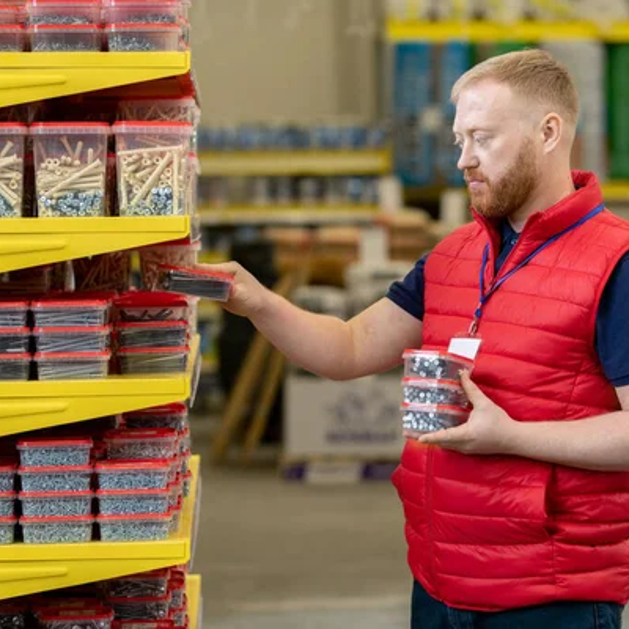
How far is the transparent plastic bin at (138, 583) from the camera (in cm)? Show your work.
Edges: (107, 593), (168, 580)
True size: about 11.9 cm
Size in pixels = sqrt((168 - 107)^2 + (593 - 580)^2) = 62 px
Focal length: about 1470 px
Depth = focal length * true size / size in pixels = 1470 * 11.9 / 62 = 282.1 cm
